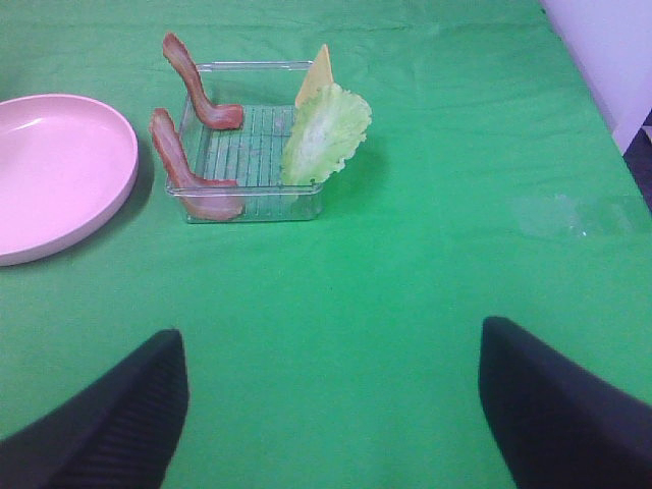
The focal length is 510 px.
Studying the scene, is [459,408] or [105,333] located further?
[105,333]

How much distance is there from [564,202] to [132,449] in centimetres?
46.8

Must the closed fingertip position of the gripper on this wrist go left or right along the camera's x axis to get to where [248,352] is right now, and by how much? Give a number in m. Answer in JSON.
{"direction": "left", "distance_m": 0.057}

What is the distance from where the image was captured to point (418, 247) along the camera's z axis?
0.44m

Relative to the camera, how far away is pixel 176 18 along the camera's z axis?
0.68 meters

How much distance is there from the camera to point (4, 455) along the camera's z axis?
70 millimetres

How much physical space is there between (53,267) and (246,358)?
0.18m

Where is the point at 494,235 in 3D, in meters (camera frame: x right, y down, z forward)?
(0.149, 0.009, 0.449)

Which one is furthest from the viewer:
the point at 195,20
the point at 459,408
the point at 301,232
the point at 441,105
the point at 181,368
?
the point at 195,20

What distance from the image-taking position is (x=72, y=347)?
1.234 feet

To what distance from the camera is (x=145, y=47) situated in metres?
0.63

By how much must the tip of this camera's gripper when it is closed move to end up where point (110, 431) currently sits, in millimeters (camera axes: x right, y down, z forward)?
(-34, 1, -40)

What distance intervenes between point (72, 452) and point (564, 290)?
0.41m

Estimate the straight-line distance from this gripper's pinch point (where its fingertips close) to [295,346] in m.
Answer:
0.27

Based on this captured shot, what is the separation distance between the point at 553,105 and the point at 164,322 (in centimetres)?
46.5

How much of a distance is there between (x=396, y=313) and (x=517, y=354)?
0.990 ft

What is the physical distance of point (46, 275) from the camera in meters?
0.42

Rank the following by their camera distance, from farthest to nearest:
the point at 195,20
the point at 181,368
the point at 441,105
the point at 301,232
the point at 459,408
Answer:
the point at 195,20
the point at 441,105
the point at 301,232
the point at 459,408
the point at 181,368

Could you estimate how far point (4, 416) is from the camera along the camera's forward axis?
13.54 inches

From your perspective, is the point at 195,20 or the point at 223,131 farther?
the point at 195,20

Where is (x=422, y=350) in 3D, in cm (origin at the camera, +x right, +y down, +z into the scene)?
(7.1, 9.3, 37.8)

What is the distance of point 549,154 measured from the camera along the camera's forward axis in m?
0.52

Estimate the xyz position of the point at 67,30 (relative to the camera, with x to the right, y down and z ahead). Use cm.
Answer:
(-33.0, -25.0, 65.7)

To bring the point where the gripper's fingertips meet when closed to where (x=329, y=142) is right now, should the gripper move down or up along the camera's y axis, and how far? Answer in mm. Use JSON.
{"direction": "up", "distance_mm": 103}

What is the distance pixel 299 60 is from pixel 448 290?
1.162ft

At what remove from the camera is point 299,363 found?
0.37 meters

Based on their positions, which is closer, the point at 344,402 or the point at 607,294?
the point at 344,402
